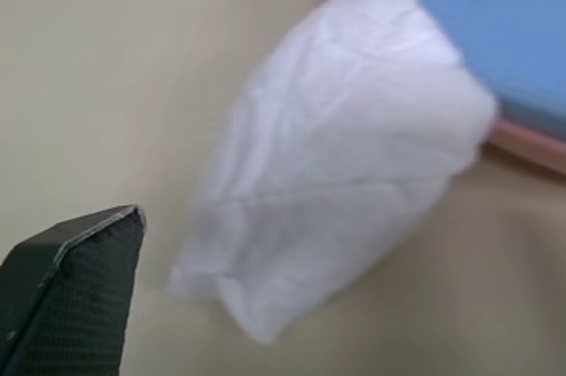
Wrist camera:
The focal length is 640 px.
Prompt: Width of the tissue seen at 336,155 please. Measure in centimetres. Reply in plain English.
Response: To grasp the tissue seen at 336,155, the gripper must open about 4.2 centimetres.

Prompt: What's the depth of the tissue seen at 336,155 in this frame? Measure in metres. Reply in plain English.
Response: From the lens, the tissue seen at 336,155 is about 0.118 metres away.

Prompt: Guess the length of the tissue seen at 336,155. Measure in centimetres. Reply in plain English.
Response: Measured end to end, the tissue seen at 336,155 is approximately 7.2 centimetres.

